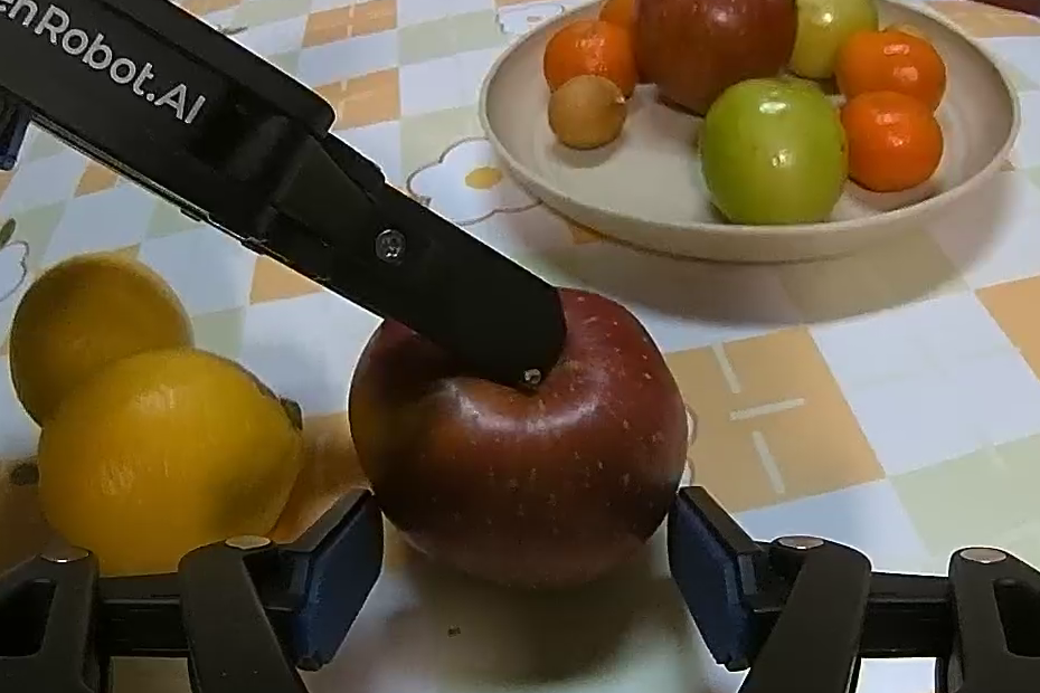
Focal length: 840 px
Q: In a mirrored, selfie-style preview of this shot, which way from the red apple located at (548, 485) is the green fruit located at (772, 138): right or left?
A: left
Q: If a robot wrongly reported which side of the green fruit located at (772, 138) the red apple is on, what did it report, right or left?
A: right
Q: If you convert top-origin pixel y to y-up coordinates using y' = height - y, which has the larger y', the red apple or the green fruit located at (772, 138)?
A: the green fruit
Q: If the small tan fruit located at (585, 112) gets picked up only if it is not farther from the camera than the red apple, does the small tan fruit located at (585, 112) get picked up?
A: no
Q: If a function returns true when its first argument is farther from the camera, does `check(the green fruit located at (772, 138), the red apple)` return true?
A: yes
